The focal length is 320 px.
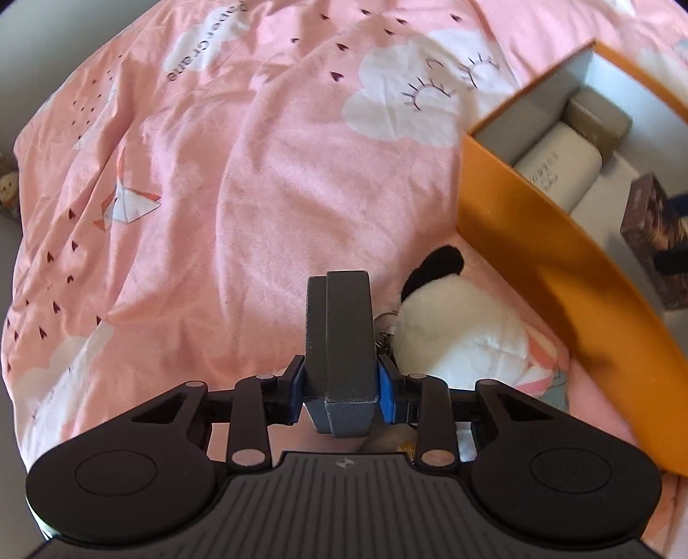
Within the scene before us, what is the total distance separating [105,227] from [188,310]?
186mm

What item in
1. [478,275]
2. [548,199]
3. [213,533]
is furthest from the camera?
[478,275]

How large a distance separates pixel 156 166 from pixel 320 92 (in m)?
0.21

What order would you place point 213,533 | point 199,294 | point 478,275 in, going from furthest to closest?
point 199,294 → point 478,275 → point 213,533

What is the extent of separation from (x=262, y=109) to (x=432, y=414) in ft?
0.99

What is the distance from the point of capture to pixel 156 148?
0.33 m

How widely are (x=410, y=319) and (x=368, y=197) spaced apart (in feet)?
0.37

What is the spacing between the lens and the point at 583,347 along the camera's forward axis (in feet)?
0.60

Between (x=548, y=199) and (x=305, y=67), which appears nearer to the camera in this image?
(x=548, y=199)

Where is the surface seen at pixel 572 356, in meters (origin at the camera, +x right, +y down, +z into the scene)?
(0.181, 0.060, 0.204)

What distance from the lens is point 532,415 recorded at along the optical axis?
0.234 ft

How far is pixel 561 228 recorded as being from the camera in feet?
0.44

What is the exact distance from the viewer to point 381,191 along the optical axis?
25.1 cm

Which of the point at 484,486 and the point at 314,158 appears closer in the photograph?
the point at 484,486

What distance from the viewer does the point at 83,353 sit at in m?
0.21

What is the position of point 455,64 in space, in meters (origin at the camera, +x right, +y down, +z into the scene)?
(0.124, -0.240, 0.287)

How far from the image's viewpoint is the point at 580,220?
0.23 metres

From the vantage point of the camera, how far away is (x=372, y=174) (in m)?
0.26

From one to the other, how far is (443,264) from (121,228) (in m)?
0.34

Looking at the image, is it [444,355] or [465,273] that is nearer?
[444,355]

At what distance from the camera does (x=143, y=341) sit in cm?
22.8

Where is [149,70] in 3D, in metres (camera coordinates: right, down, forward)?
(-0.314, -0.341, 0.371)

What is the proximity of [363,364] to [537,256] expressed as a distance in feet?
0.41
